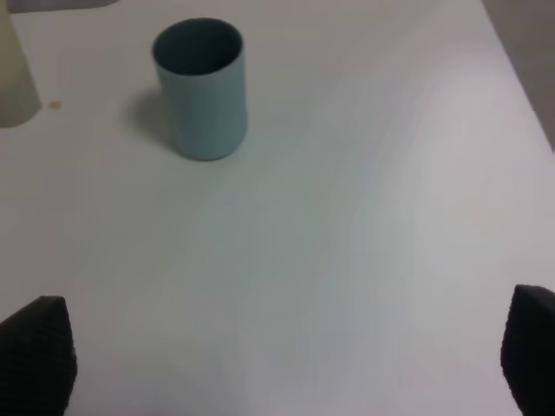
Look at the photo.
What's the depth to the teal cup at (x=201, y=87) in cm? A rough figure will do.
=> The camera is 38 cm from the teal cup at (x=201, y=87).
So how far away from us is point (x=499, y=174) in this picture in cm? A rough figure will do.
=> It's 44 cm away.
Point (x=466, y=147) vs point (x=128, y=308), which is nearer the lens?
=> Point (x=128, y=308) is closer to the camera.
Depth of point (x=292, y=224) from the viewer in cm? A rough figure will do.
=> Estimated at 41 cm.
